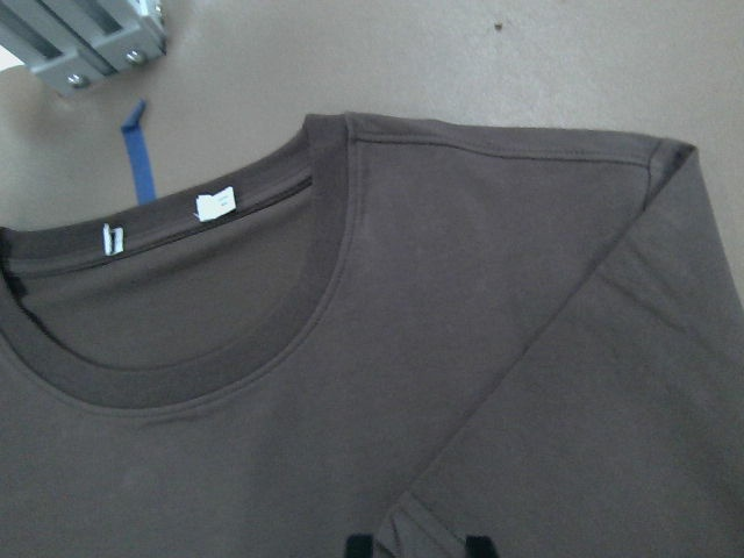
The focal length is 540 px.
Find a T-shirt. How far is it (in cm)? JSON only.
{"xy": [443, 334], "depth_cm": 22.5}
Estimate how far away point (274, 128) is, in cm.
26.1
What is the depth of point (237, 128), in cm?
26.5
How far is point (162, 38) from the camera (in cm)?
27.2
